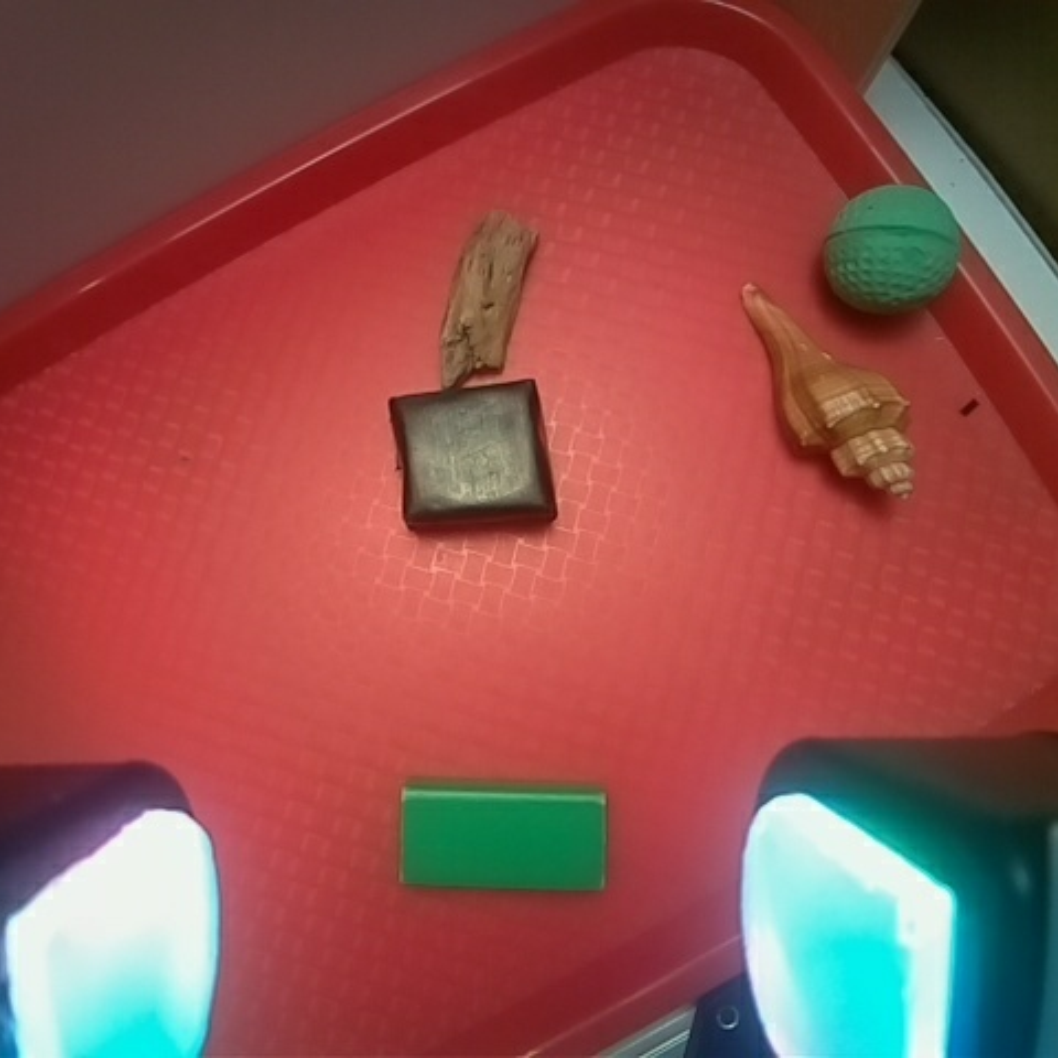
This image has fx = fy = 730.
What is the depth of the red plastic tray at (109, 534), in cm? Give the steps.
Actual size ≈ 30.6 cm
Edge pixels: (219, 189), (725, 976)
Size in pixels = √((725 − 219)² + (976 − 189)²) = 936 px
Depth = focal length × actual size / size in pixels = 730 × 30.6 / 936 = 23.9 cm
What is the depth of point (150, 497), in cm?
25.3
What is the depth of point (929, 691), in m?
0.23
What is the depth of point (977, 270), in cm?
22.8
